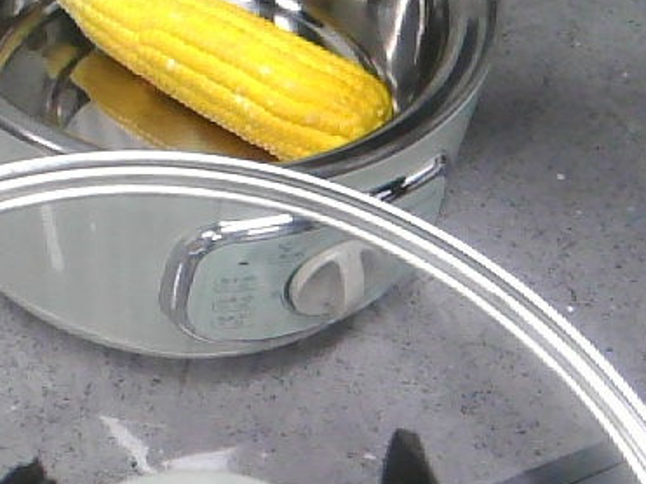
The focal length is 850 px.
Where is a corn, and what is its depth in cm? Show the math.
Location: (274, 87)
Edges: (185, 103), (232, 6)
Size in the image = √((232 - 185)² + (103 - 6)²) = 108 px
True size ≈ 4.7 cm
Distance from the camera = focal length · true size / size in the image = 850 · 4.7 / 108 = 37.0 cm
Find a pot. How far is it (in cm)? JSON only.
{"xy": [227, 279], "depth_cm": 30.9}
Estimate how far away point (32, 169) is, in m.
0.171
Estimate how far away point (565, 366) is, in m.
0.174
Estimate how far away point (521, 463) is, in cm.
38.7
